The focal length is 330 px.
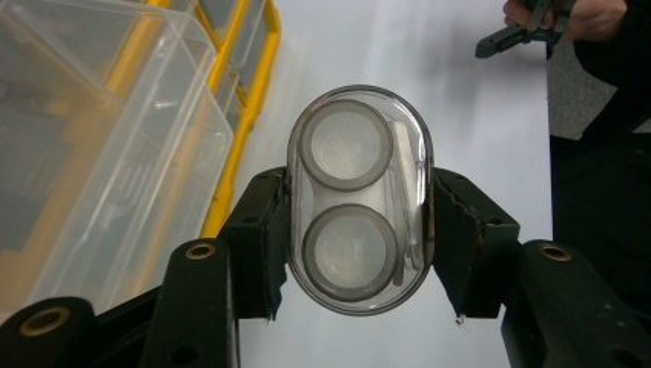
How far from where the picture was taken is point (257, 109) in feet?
1.39

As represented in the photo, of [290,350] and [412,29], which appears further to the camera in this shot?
[412,29]

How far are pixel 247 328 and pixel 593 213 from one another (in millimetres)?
447

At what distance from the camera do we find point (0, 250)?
15.4cm

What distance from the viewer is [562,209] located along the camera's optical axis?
0.44 metres

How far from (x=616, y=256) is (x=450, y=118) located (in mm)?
260

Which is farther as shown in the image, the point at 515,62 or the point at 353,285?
the point at 515,62

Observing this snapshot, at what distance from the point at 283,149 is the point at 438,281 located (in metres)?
0.24

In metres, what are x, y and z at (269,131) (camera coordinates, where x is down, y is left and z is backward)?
(-0.068, 0.072, -0.427)

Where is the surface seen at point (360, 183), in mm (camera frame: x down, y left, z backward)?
(0, -9, -83)

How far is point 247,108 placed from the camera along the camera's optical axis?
1.344 feet

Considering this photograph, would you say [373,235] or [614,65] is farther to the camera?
[614,65]

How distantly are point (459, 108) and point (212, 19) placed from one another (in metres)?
0.31

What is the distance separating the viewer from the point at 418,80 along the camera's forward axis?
447mm

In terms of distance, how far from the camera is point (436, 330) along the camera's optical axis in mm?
342

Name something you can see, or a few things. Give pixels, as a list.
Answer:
- clear oval case [358, 201]
- clear drawer [115, 144]

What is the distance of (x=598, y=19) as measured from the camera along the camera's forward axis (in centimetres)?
35.4

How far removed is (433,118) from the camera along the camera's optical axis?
42.6 cm
